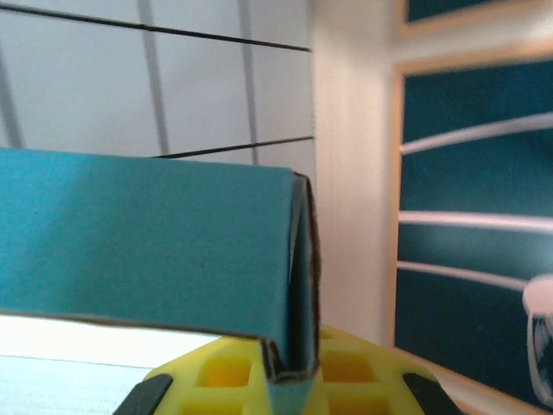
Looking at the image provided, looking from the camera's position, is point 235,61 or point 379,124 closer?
point 235,61

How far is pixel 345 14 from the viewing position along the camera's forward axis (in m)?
0.36

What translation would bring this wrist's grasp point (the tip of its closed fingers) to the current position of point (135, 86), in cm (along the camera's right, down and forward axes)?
(-11.1, -13.0, 16.8)

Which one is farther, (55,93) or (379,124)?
(379,124)

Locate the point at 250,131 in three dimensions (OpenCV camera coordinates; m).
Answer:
(-0.027, -0.081, 0.348)

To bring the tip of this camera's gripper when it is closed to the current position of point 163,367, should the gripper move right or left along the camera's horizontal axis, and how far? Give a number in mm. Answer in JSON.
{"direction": "left", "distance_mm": 24}

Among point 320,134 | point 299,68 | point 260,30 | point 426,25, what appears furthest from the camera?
point 320,134

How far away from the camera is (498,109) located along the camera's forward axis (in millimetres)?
282

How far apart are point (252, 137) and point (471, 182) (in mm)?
213

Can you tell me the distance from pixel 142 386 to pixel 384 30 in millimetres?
367

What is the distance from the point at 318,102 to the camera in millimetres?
405

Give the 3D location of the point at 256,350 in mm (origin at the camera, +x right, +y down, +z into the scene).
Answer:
(-4, 30, 72)

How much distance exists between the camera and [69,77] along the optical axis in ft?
0.75

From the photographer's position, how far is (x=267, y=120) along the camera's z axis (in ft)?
1.19

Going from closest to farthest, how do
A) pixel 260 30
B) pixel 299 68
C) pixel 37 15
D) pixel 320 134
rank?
pixel 37 15 → pixel 260 30 → pixel 299 68 → pixel 320 134

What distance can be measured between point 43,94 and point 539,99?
359mm

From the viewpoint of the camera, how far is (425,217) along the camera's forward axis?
13.64 inches

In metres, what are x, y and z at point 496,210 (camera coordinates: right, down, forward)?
(0.195, -0.001, 0.300)

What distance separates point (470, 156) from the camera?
1.000ft

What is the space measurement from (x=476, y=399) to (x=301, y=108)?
365 mm

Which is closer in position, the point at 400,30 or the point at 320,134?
the point at 400,30

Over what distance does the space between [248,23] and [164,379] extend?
0.34 m

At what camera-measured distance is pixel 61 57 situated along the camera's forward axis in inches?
8.86

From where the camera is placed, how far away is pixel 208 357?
0.07 metres

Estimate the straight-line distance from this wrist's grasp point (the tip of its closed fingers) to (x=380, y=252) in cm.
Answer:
32.3

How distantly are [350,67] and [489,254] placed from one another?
9.20 inches

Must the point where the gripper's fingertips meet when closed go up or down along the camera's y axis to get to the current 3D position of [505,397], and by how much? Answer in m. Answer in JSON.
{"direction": "down", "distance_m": 0.147}
